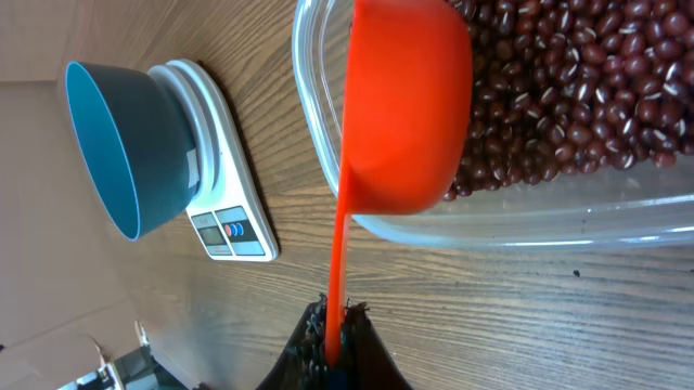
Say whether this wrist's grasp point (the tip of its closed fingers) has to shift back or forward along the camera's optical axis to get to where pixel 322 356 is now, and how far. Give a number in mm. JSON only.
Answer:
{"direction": "back", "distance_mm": 29}

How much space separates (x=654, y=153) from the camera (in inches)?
4.27

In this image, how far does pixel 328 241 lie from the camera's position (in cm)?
29.4

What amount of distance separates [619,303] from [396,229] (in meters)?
0.11

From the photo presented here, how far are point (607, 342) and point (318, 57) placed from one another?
0.623ft

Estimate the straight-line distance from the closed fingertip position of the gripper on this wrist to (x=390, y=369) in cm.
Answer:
3.6

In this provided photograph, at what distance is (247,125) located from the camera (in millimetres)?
328

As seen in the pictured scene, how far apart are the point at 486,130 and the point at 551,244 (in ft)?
0.18

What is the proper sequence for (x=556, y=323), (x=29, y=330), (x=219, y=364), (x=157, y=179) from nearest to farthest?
(x=556, y=323)
(x=157, y=179)
(x=219, y=364)
(x=29, y=330)

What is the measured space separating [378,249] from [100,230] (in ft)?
3.27

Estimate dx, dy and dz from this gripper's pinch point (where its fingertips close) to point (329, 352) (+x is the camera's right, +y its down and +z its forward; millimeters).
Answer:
(-3, -4, -28)

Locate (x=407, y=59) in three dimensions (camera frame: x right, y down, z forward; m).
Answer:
(0.016, -0.035, 0.091)

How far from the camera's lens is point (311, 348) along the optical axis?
0.07 meters

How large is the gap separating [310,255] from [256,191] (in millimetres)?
88

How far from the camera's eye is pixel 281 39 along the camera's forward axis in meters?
0.27

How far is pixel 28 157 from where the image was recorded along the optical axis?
0.86 meters

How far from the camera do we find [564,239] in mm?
99

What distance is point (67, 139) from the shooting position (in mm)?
919

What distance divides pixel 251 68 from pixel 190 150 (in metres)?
0.09

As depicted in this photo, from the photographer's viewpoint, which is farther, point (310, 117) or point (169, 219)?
point (169, 219)

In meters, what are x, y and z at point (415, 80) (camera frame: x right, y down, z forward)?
(0.019, -0.029, 0.091)

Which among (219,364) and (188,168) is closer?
(188,168)

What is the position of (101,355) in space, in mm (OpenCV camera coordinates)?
(-654, 438, 938)

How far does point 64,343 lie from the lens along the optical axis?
88.8 centimetres

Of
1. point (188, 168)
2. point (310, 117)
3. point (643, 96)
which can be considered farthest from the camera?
point (188, 168)

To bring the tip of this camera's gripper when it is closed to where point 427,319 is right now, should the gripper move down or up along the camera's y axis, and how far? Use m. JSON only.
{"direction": "down", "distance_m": 0.052}

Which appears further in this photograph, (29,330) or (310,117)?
(29,330)
